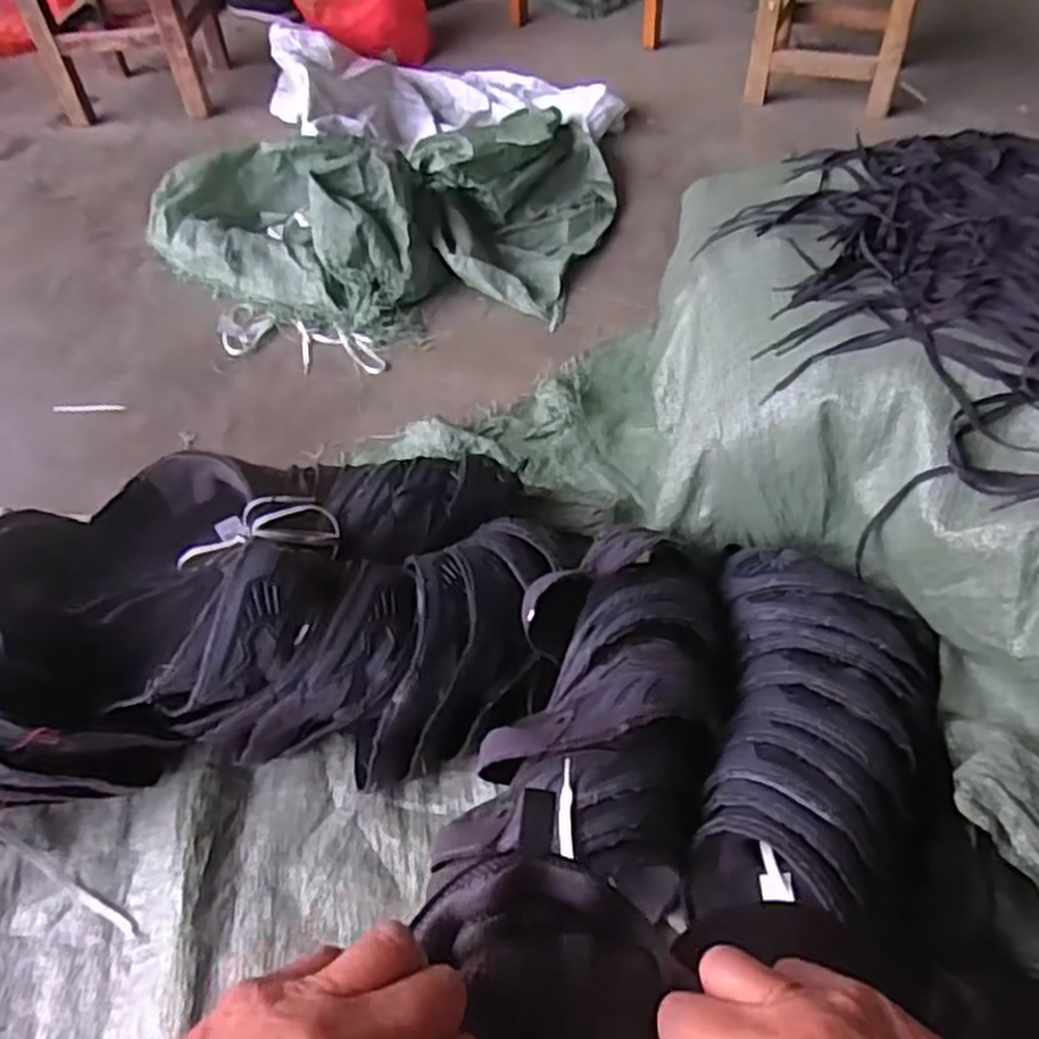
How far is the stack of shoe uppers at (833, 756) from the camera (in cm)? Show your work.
Opposite edges: (794, 547), (752, 905)
Physical span ≈ 31.0 cm
Span in the image = √((794 − 752)² + (905 − 547)²) = 360 px
Focal length ≈ 840 px
Distance from the camera = focal length × physical span / span in the image = 840 × 31.0 / 360 = 72.3 cm
